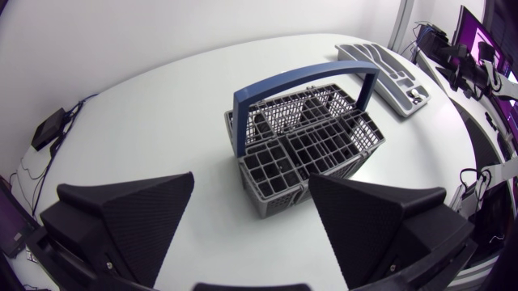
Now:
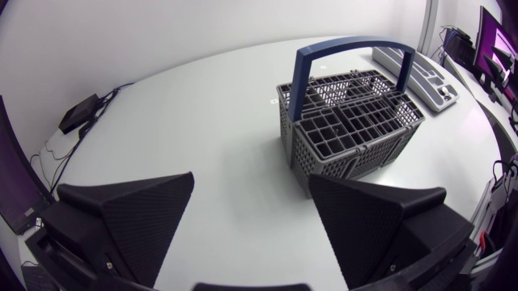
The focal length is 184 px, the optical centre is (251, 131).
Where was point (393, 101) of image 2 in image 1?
[350, 123]
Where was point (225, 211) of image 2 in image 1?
[187, 232]
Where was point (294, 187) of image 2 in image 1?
[248, 207]
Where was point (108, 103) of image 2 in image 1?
[74, 118]
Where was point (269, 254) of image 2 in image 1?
[230, 269]
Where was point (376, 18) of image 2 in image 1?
[345, 15]
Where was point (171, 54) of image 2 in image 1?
[131, 63]
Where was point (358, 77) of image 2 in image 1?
[315, 94]
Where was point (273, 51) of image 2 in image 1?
[234, 55]
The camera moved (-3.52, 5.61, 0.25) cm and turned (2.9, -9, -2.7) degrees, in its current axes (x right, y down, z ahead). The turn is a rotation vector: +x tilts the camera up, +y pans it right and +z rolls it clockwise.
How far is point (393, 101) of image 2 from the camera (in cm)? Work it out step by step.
In image 1: (350, 123)
Lens distortion: too large to triangulate
Depth ≈ 23.4 cm
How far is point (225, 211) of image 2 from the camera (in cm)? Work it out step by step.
In image 1: (187, 232)
Lens distortion: too large to triangulate
Depth ≈ 27.6 cm
